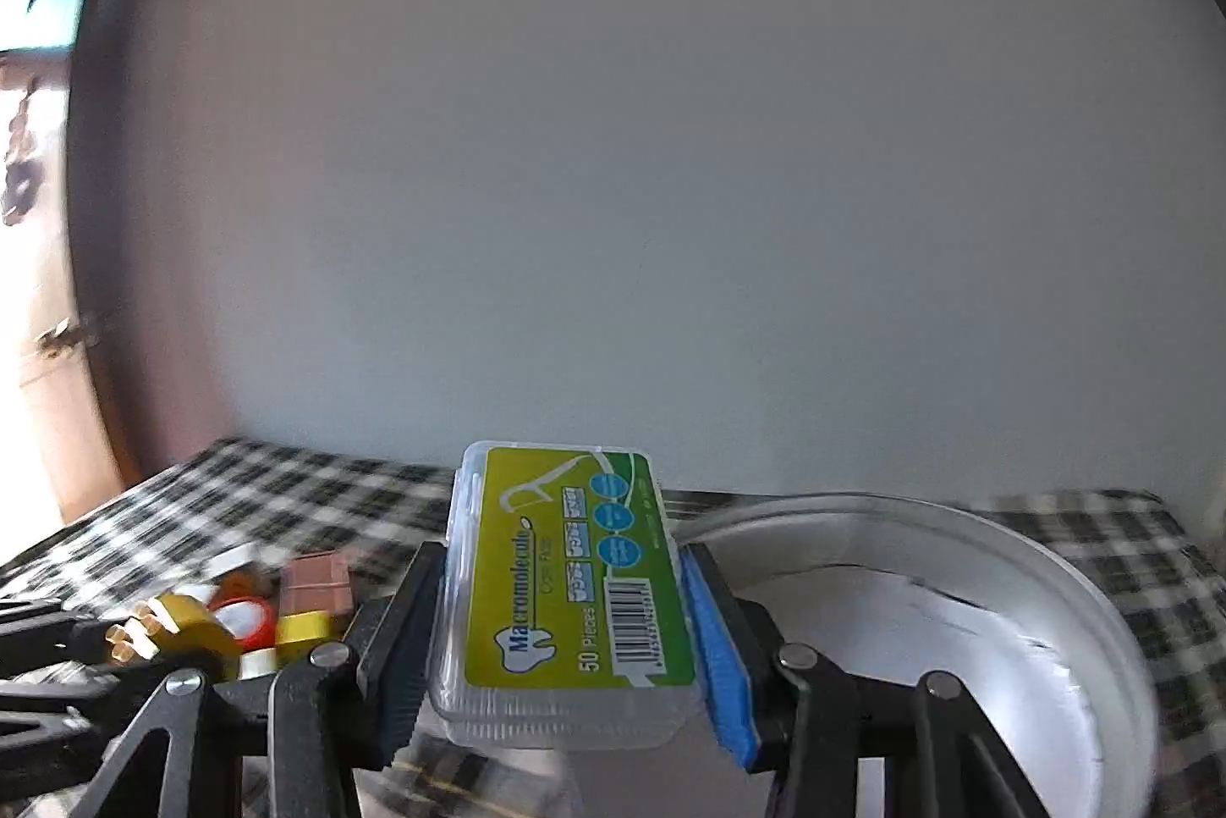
Measure the width of the green label from the image. Give it in centimeters. Number only.
=> 4.1
I'd like the distance from the camera to the green label. Give it in centimeters. Number only.
=> 9.5
